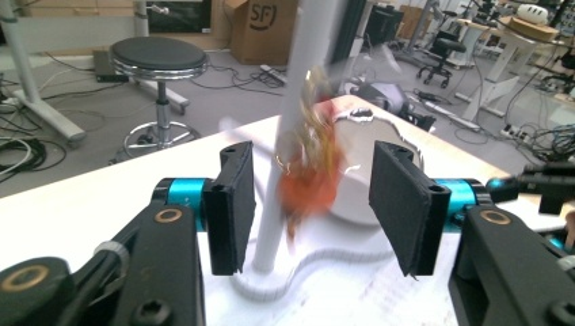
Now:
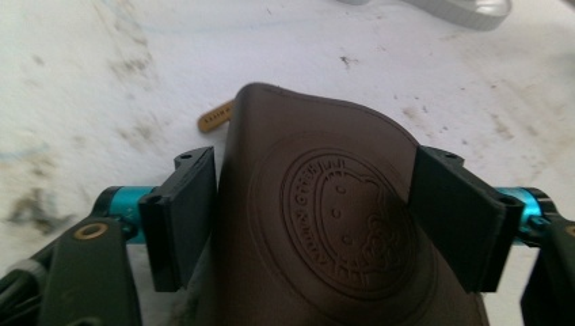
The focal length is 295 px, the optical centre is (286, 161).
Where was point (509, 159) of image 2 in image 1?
out of view
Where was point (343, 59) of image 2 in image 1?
out of view
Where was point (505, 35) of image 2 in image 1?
hidden
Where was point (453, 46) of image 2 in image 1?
[373, 299]
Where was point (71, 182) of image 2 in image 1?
out of view
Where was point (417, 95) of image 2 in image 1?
out of view
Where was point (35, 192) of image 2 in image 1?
out of view
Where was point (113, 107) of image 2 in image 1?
out of view
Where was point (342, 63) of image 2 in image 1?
out of view
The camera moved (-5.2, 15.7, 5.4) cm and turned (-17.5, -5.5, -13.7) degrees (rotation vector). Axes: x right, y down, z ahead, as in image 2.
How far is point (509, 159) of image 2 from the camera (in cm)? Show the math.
In image 1: out of view, so can't triangulate
Depth by eye ≈ 18.0 cm
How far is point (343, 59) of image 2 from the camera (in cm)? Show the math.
In image 1: out of view, so can't triangulate
Depth by eye ≈ 18.3 cm
